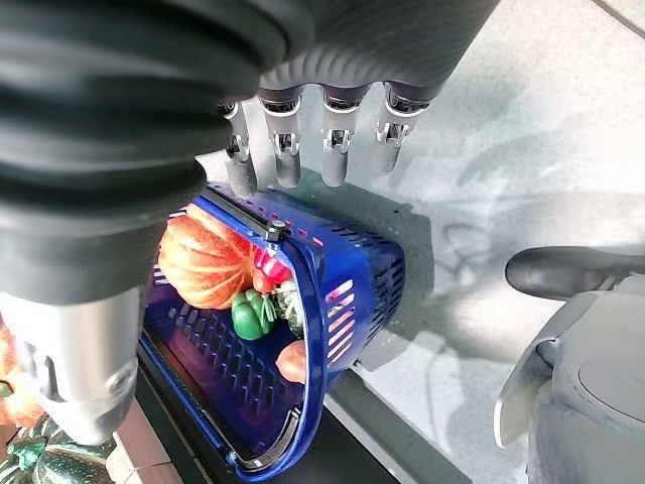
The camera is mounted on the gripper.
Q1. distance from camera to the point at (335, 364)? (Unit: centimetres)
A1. 36.1 cm

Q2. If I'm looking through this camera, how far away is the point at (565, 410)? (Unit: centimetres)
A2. 16.3 cm

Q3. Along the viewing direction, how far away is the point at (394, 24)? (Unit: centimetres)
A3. 6.9 cm

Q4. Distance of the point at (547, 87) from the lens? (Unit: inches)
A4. 17.5 in

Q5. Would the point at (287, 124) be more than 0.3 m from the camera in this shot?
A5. no

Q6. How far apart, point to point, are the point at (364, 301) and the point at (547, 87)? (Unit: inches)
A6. 15.6 in

